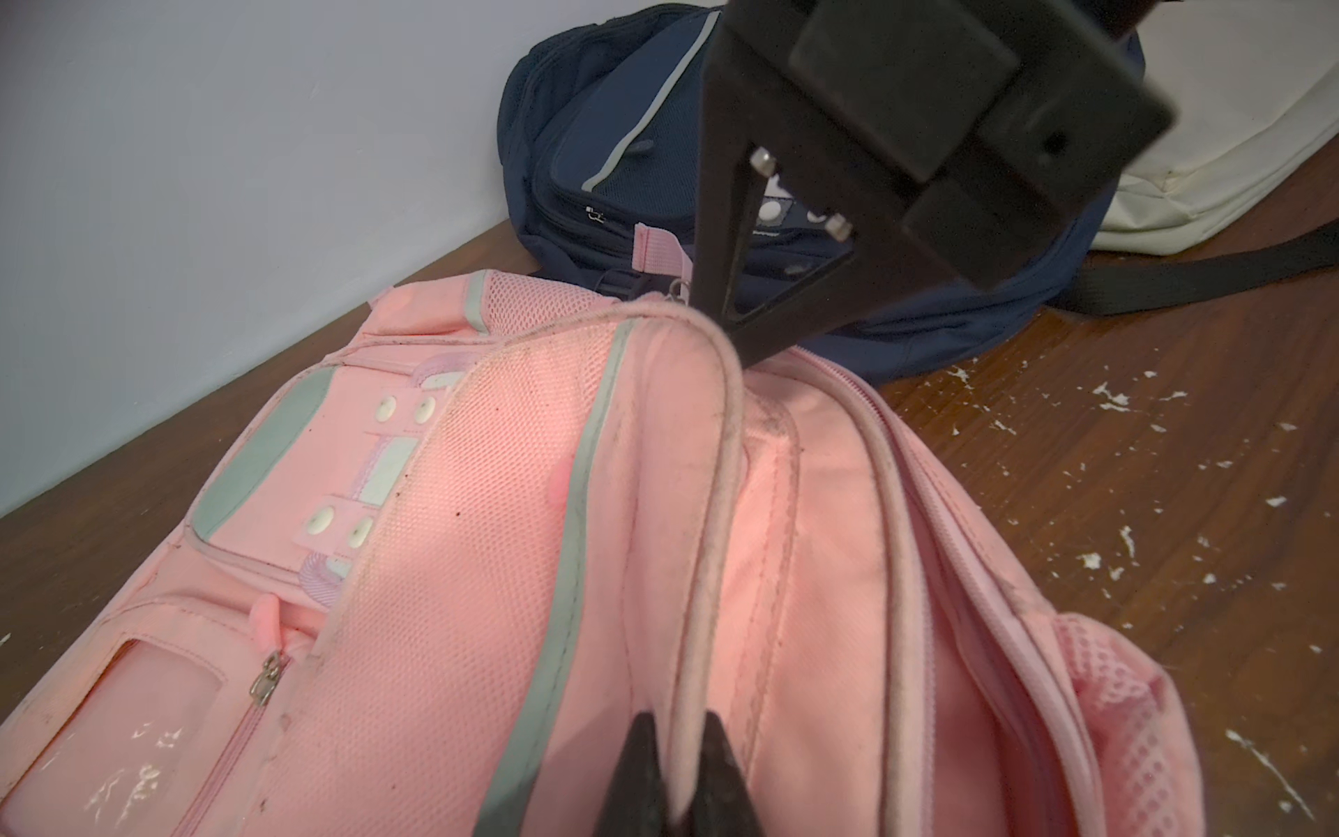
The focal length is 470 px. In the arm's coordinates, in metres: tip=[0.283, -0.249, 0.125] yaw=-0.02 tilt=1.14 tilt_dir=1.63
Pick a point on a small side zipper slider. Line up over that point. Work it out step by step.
Small side zipper slider: at (272, 669)
Where the gripper would land: (667, 691)
Offset right in the picture ~ -0.172 m
Offset up in the picture ~ 0.025 m
Picture right, in the arm's axes = (cos(yaw), sin(yaw)) = (cos(-0.02), sin(-0.02)) = (1.000, -0.020)
Picture up, in the arm's axes = (-sin(yaw), cos(yaw)) = (0.020, 1.000)
Move = offset right * picture right + offset up * picture up = -0.172 * (1.000, -0.020) + 0.025 * (0.020, 1.000) = (-0.171, 0.028) m
Target = tip + move = (0.283, -0.249) + (-0.171, 0.028) = (0.112, -0.221) m
Distance to move = sqrt((-0.171)**2 + 0.028**2) = 0.173 m
Lined up to begin with (within 0.02 m)? 0.173 >= 0.02, so no
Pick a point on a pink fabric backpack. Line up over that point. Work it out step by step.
Pink fabric backpack: at (532, 527)
Where the gripper would land: (667, 691)
Offset right in the picture ~ -0.051 m
Offset up in the picture ~ 0.052 m
Picture right, in the arm's axes = (cos(yaw), sin(yaw)) = (cos(-0.02), sin(-0.02)) = (1.000, -0.020)
Picture up, in the arm's axes = (-sin(yaw), cos(yaw)) = (0.020, 1.000)
Move = offset right * picture right + offset up * picture up = -0.051 * (1.000, -0.020) + 0.052 * (0.020, 1.000) = (-0.050, 0.053) m
Target = tip + move = (0.283, -0.249) + (-0.050, 0.053) = (0.233, -0.196) m
Distance to move = sqrt((-0.050)**2 + 0.053**2) = 0.073 m
Lined up to begin with (within 0.02 m)? 0.073 >= 0.02, so no
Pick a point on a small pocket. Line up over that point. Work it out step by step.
Small pocket: at (127, 736)
Where the gripper would land: (667, 691)
Offset right in the picture ~ -0.239 m
Offset up in the picture ~ 0.005 m (measured parallel to the ground, though from here the point appears below the landing spot)
Picture right, in the arm's axes = (cos(yaw), sin(yaw)) = (cos(-0.02), sin(-0.02)) = (1.000, -0.020)
Picture up, in the arm's axes = (-sin(yaw), cos(yaw)) = (0.020, 1.000)
Move = offset right * picture right + offset up * picture up = -0.239 * (1.000, -0.020) + 0.005 * (0.020, 1.000) = (-0.239, 0.010) m
Target = tip + move = (0.283, -0.249) + (-0.239, 0.010) = (0.044, -0.239) m
Distance to move = sqrt((-0.239)**2 + 0.010**2) = 0.239 m
Lined up to begin with (within 0.02 m)? 0.239 >= 0.02, so no
